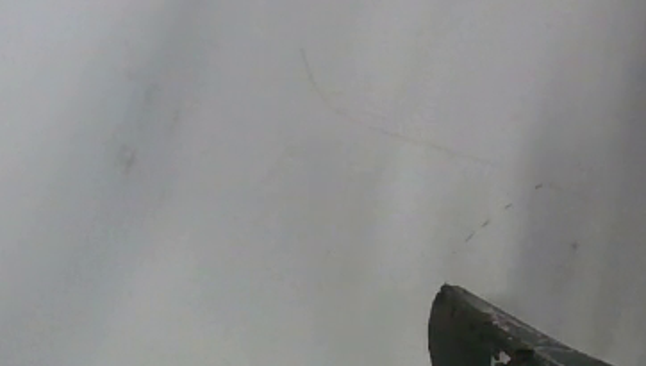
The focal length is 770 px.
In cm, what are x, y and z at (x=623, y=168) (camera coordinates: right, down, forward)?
(15.1, -0.7, 41.8)

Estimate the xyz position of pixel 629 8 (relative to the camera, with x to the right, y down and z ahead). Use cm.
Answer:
(16.0, -9.3, 43.9)

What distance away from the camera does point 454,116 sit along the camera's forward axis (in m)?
0.406

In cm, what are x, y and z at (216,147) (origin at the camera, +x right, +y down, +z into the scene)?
(-5.4, -1.7, 37.8)

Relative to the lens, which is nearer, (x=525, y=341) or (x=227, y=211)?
(x=525, y=341)

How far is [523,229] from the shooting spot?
0.400 metres

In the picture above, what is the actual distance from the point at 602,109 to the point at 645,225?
63 millimetres

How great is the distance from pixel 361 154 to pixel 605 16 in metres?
0.155

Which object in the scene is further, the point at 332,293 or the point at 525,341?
the point at 332,293

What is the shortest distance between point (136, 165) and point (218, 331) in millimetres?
90

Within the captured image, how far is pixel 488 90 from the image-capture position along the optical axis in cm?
41.3

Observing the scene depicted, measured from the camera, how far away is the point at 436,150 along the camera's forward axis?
400 millimetres

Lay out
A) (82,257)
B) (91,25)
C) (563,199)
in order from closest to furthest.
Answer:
1. (82,257)
2. (91,25)
3. (563,199)

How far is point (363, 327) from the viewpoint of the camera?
0.373 meters

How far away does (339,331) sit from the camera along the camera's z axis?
1.216ft

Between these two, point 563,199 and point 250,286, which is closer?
point 250,286

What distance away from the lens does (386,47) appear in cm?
40.7

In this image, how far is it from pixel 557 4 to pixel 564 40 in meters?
0.020

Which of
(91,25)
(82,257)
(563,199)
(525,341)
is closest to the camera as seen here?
(525,341)

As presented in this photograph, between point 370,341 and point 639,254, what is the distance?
14.6cm

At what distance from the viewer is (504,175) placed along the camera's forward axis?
40.4 centimetres

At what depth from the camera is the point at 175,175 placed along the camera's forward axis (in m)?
0.371

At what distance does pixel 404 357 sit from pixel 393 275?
40 mm
